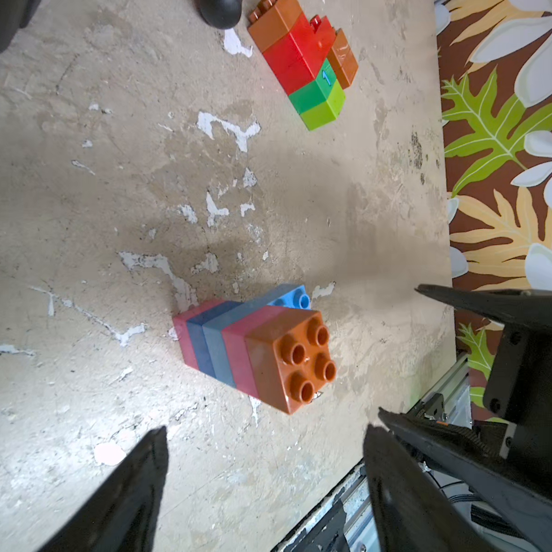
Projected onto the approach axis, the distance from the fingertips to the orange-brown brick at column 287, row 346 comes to 4 centimetres.
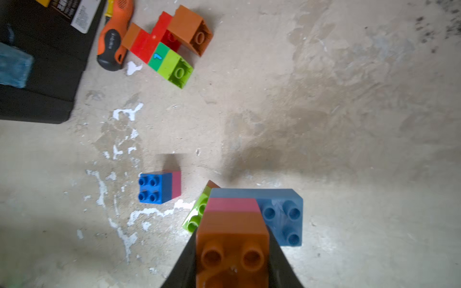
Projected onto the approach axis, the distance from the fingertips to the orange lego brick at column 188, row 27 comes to 16 centimetres.
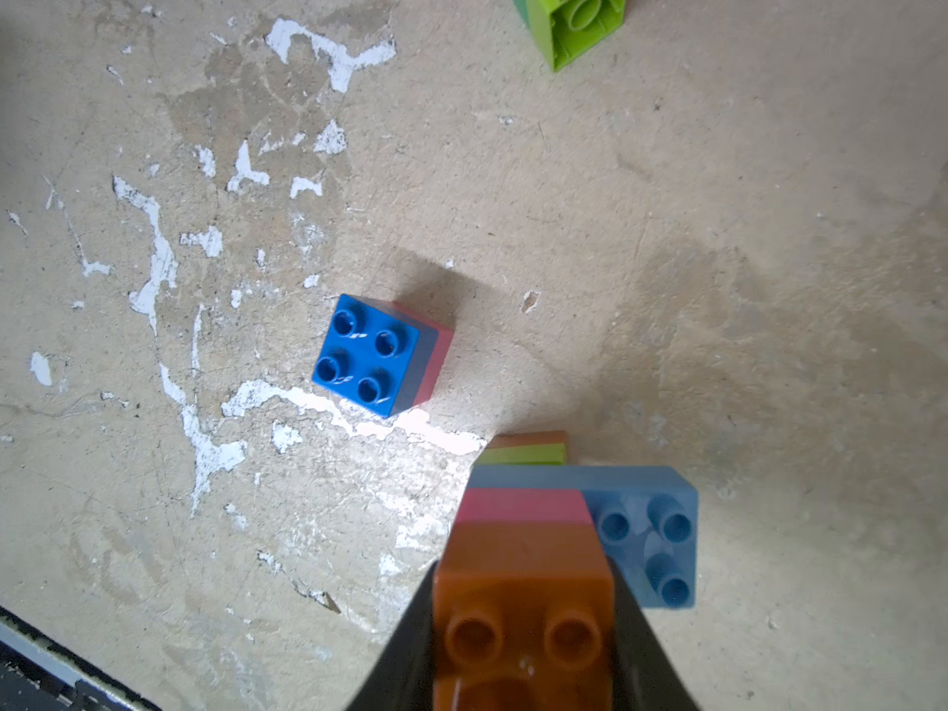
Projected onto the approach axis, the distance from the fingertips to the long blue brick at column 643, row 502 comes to 2 centimetres.
